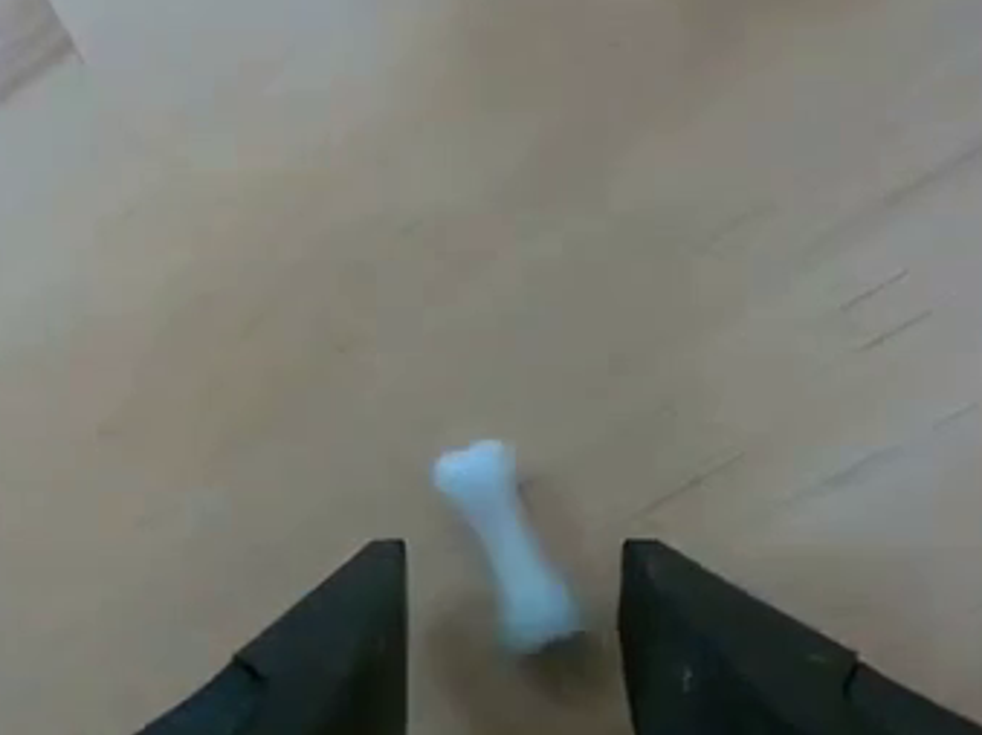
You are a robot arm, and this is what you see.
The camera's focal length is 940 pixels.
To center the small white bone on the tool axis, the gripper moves 0 cm to the left and 1 cm up.
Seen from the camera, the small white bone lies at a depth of 11 cm.
